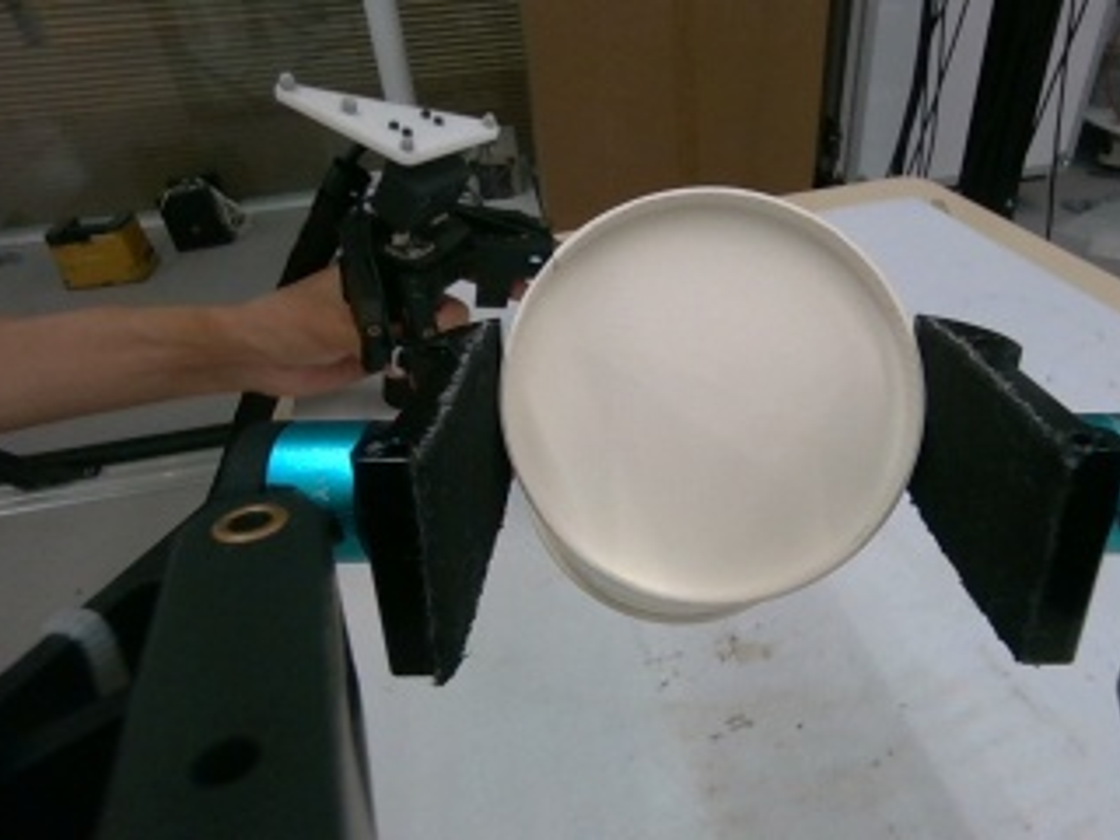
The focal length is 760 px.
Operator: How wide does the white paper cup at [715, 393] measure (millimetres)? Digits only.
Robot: 56
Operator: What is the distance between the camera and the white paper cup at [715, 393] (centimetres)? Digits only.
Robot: 10.4
